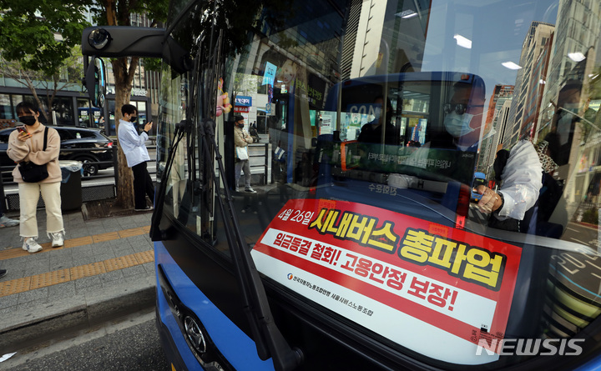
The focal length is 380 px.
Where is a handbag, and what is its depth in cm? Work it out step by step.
Pixel: (34, 168)
Edge pixels: (28, 182), (47, 127)
Size in pixels = √((47 − 28)² + (182 − 127)²) = 58 px
Actual size ≈ 61.7 cm
Depth = focal length × actual size ÷ size in pixels = 380 × 61.7 ÷ 58 = 404.2 cm
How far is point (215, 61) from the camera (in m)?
1.899
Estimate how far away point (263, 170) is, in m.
1.990
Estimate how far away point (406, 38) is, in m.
1.748
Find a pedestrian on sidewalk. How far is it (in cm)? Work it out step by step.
Pixel: (28, 193)
Edge pixels: (28, 101), (40, 249)
Size in pixels = √((40 − 28)² + (249 − 101)²) = 148 px
Actual size ≈ 163.4 cm
Depth = focal length × actual size ÷ size in pixels = 380 × 163.4 ÷ 148 = 419.5 cm
